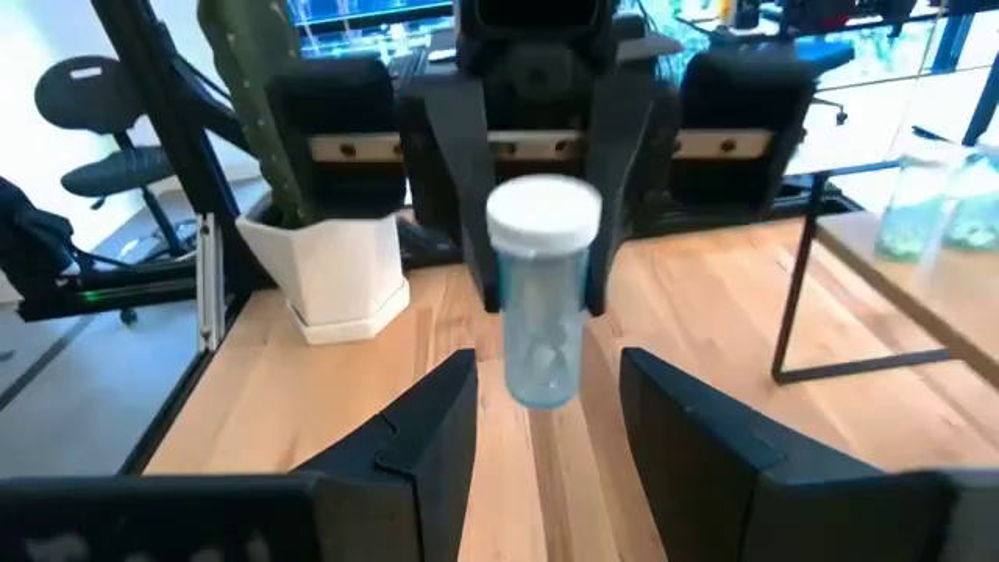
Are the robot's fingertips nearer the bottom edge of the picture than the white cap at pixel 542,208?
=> Yes.
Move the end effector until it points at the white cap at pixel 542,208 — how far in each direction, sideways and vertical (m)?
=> 0.003 m left and 0.031 m up should do it.
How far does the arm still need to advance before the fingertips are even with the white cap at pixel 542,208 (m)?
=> 0.020 m in the pointing direction.
